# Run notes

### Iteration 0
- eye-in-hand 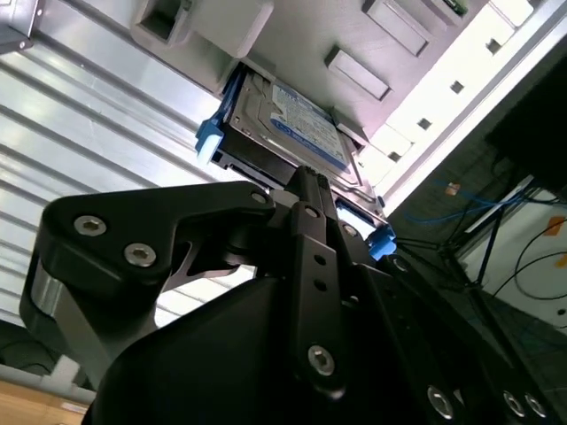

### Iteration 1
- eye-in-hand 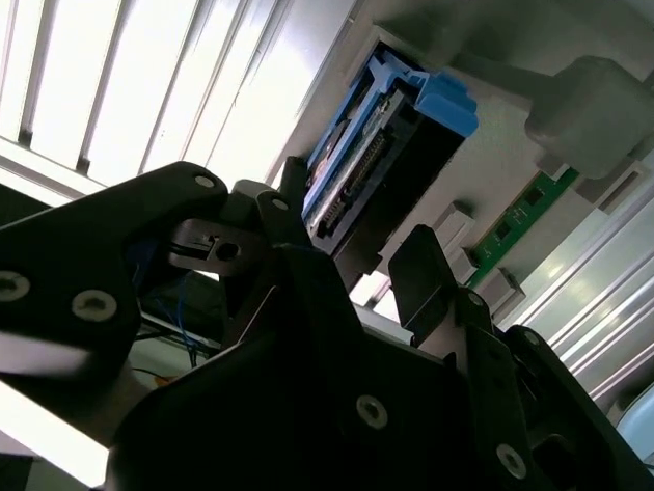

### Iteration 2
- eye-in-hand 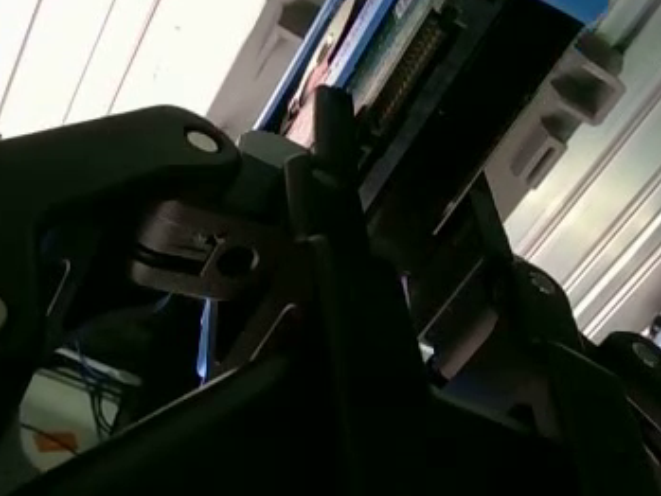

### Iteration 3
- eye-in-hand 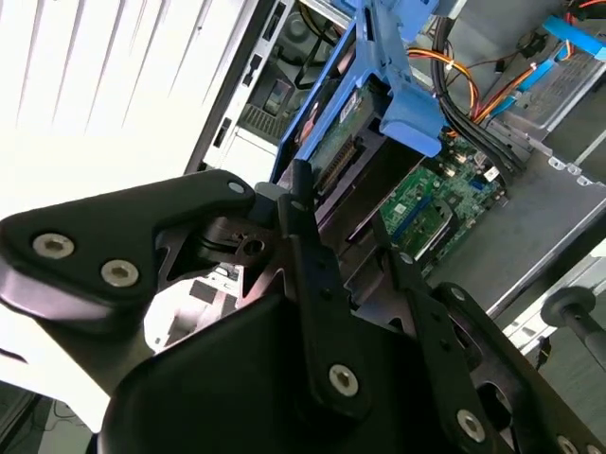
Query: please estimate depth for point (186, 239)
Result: Roughly 100 millimetres.
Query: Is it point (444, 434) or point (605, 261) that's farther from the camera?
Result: Point (605, 261) is the more distant one.
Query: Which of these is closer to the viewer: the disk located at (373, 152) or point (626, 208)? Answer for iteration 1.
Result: Pretty sure it's the disk located at (373, 152).
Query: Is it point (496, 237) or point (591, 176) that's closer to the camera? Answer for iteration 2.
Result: Point (496, 237), it seems.
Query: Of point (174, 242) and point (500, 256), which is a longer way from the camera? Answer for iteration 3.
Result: The more distant is point (500, 256).
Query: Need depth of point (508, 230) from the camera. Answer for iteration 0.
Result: Roughly 1267 millimetres.
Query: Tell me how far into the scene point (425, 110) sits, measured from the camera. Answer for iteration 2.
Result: Around 127 millimetres.
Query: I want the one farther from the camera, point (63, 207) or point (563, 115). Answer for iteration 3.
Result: The more distant is point (563, 115).
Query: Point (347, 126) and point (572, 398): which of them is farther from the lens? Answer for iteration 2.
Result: Looks like point (347, 126).
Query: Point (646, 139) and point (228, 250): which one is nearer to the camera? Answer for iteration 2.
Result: Closer: point (228, 250)
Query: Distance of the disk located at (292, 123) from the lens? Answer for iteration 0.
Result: The depth is 215 millimetres.
